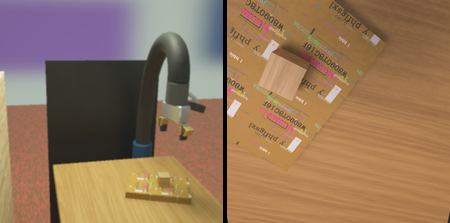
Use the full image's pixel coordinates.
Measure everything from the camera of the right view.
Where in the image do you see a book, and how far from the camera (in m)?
(318,91), 0.282 m

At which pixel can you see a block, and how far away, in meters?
[283, 73], 0.236 meters

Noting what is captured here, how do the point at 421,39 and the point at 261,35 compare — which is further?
the point at 421,39

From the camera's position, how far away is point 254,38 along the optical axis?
25.8 cm

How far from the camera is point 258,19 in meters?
0.251

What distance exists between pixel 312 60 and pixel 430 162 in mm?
235

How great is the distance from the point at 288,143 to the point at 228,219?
0.192 metres

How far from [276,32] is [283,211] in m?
0.279

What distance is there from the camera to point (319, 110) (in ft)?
0.957

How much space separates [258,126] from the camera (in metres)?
0.299

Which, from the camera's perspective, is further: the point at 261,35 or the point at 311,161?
the point at 311,161

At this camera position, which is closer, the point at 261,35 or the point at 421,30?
the point at 261,35

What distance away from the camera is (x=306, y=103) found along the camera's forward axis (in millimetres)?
288

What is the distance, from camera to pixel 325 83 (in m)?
0.279

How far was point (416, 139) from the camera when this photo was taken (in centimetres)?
33.8

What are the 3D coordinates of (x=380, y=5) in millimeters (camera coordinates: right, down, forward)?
(49, -122, 269)

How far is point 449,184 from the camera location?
1.216 feet

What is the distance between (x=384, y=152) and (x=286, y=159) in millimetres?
141

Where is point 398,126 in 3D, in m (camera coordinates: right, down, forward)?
(0.084, 0.021, 0.329)
